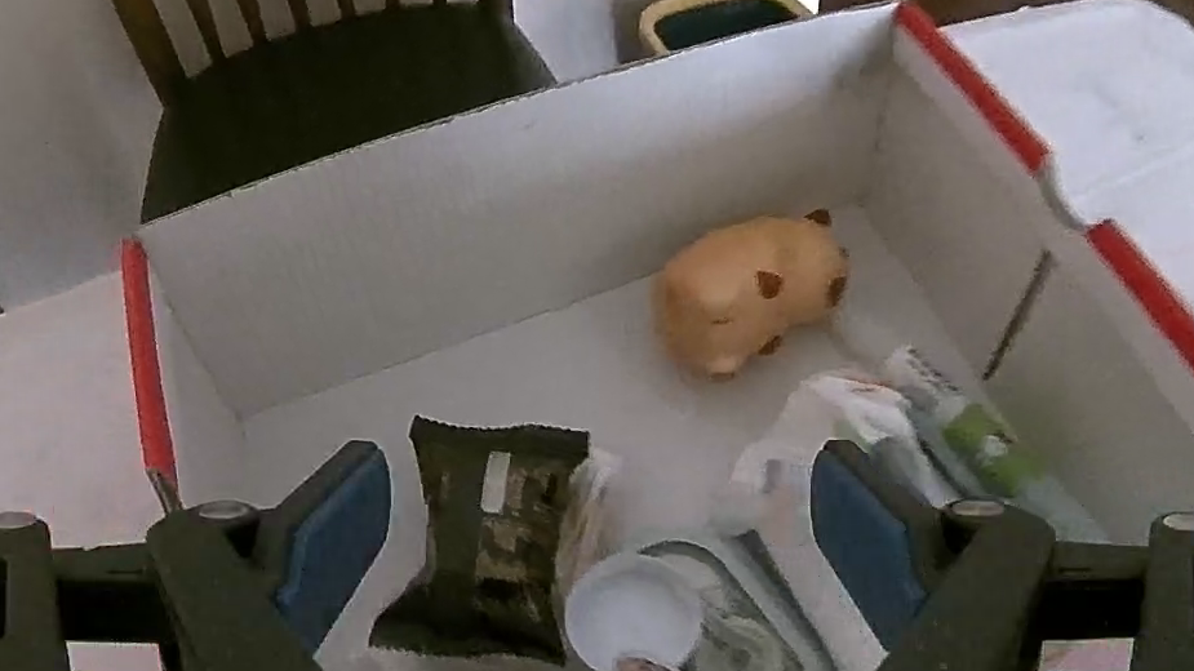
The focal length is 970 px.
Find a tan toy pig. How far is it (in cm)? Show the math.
Pixel: (750, 297)
Endpoints: (660, 341), (836, 235)
Size in the image = sqrt((836 - 660)^2 + (341 - 235)^2) = 205 px
True size: about 7.5 cm
Distance = focal length * true size / size in the image = 970 * 7.5 / 205 = 35.5 cm
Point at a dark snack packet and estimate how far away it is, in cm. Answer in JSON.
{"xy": [489, 537], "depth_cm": 26.7}
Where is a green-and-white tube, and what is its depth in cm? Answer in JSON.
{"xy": [966, 422], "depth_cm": 31.4}
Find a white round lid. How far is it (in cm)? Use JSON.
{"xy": [631, 612], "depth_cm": 26.7}
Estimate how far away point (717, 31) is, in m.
1.24
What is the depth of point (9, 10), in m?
0.89
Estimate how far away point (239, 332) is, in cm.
31.5
